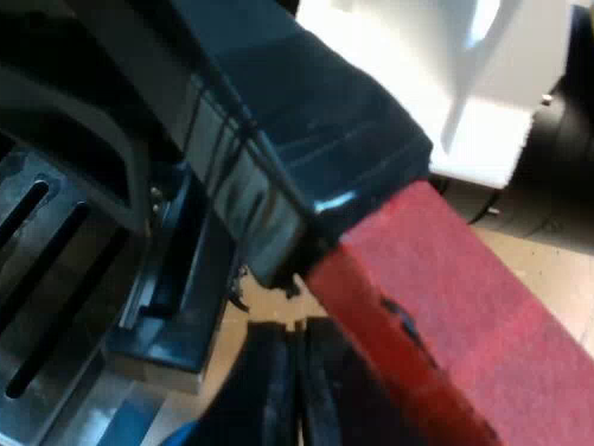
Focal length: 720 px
Q1. Which of the two, the spot at x=107, y=311 or the spot at x=27, y=101, is further from the camera?
A1. the spot at x=107, y=311

Q2. Which would the camera see as farther away: the spot at x=355, y=183 or the spot at x=37, y=319?
A2. the spot at x=37, y=319

Q3. checking depth order, the spot at x=466, y=167 or the drip tray at x=6, y=318 nearer the camera?
A3. the spot at x=466, y=167

Q4. Which one is more in the foreground, the spot at x=49, y=445 or the spot at x=181, y=421?
A4. the spot at x=49, y=445

